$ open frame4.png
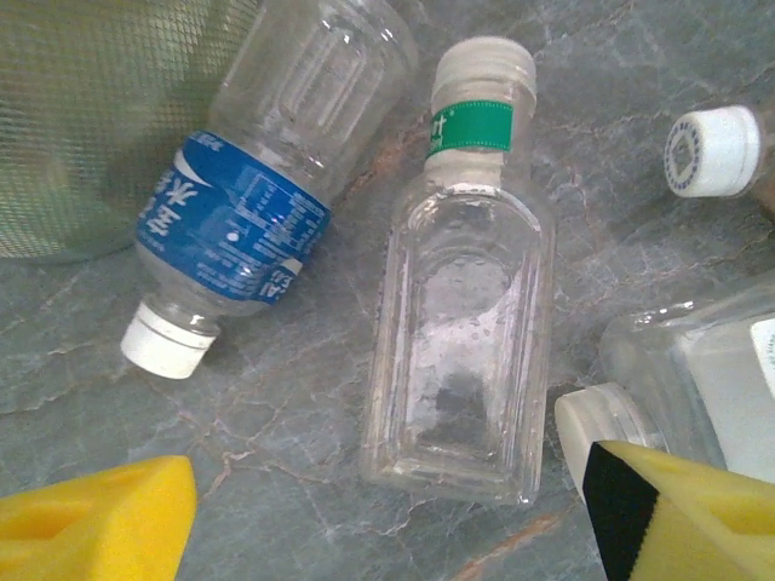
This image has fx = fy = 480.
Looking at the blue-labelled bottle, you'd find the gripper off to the right in this shot.
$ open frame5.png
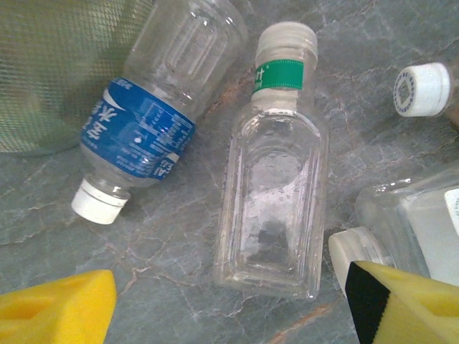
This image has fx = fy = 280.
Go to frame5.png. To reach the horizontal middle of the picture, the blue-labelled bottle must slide right.
